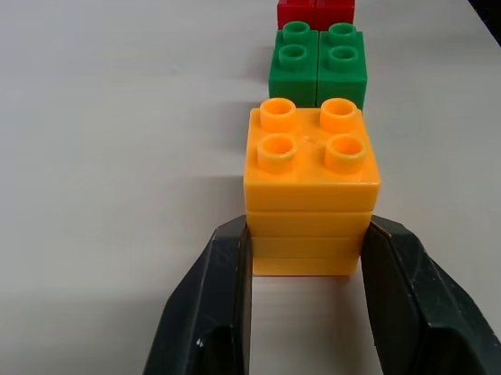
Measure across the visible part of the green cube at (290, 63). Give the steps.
True span ~ 1.5 cm
Edges: (271, 62), (316, 65)
Apparent span = sqrt((316 - 271)**2 + (65 - 62)**2) = 45 px
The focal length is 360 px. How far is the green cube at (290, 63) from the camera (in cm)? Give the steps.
Depth = focal length * true span / apparent span = 360 * 1.5 / 45 = 12.0 cm
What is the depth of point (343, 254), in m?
0.105
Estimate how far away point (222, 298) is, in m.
0.067
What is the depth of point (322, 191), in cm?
8.5
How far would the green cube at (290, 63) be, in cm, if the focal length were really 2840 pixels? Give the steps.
Depth = focal length * true span / apparent span = 2840 * 1.5 / 45 = 94.7 cm
